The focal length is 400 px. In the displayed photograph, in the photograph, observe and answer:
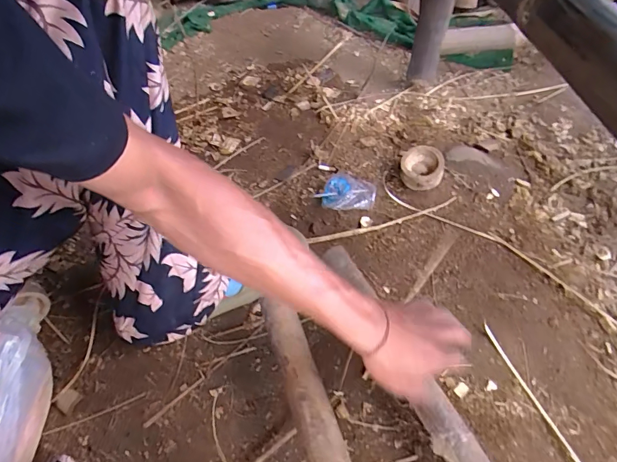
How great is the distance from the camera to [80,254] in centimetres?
66.9

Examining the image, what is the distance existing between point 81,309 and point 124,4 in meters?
0.457

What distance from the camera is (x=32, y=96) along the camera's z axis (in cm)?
22.0

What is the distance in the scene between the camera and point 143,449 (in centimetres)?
50.4

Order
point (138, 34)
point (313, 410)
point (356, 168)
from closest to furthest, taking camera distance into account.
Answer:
1. point (138, 34)
2. point (313, 410)
3. point (356, 168)

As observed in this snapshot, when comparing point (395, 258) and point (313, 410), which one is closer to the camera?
point (313, 410)

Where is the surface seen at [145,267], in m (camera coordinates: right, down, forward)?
(-0.193, 0.043, 0.478)

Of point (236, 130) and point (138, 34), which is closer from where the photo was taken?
point (138, 34)

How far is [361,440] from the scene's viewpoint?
495mm

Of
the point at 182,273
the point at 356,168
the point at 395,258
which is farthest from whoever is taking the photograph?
the point at 356,168

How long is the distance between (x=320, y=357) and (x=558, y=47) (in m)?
0.463

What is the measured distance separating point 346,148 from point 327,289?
0.492m

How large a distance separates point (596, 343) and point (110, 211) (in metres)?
0.639

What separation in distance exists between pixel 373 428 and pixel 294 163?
48.0 cm

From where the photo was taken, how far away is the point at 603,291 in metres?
0.589

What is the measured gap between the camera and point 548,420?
0.500m

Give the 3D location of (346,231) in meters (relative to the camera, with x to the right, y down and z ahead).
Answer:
(0.064, 0.001, 0.674)

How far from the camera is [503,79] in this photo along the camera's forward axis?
0.926m

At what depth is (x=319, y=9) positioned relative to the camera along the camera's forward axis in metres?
1.105

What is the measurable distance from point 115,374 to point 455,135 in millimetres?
727

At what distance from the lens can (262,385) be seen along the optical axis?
535 millimetres

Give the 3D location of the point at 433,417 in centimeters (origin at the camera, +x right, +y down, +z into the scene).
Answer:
(14.4, 21.5, 46.5)

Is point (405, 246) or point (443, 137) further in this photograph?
point (443, 137)
